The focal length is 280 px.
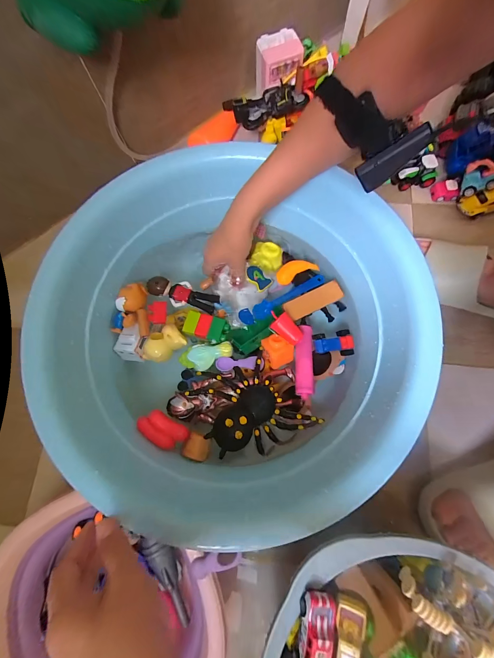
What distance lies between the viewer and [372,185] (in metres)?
0.292

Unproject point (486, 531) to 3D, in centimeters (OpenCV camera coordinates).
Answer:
(31.1, 26.3, 36.5)

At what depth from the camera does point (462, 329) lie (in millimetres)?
463

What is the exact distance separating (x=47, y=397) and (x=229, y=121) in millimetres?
582

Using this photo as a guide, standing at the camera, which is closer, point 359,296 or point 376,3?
point 359,296

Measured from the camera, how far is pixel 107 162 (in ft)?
1.620

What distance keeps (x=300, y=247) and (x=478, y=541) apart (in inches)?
18.34

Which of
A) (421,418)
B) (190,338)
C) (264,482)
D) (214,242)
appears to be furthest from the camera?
(190,338)

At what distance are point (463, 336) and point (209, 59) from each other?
642 mm

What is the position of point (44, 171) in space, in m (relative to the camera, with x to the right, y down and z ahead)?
(-0.333, -0.260, 0.445)

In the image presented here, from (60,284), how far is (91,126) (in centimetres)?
30.3

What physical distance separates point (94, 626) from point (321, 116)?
1.330ft

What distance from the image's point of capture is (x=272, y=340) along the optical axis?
39.0cm

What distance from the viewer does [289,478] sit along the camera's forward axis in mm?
303

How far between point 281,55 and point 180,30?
0.204 metres

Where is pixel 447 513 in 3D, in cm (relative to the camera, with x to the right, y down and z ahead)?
(27.3, 25.0, 38.2)

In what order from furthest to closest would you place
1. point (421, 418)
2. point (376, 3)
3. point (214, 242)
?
point (376, 3) > point (214, 242) > point (421, 418)

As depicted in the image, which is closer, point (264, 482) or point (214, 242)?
point (264, 482)

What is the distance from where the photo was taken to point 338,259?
0.402 meters

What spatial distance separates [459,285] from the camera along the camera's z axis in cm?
42.3

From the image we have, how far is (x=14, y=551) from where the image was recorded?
32.9 centimetres

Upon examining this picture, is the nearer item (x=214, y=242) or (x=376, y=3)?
(x=214, y=242)

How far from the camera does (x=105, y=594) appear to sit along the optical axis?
0.539 ft
